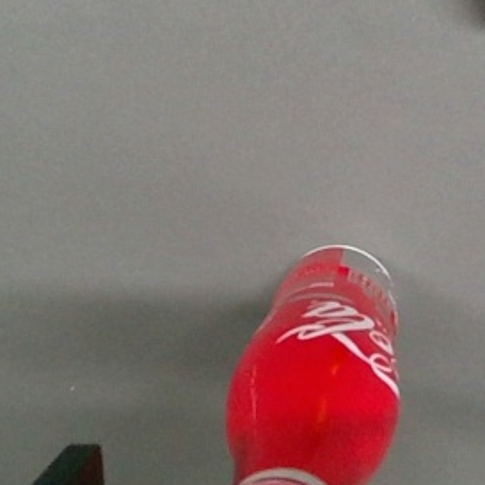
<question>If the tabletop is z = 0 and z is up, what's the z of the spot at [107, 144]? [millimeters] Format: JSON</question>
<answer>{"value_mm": 0}</answer>
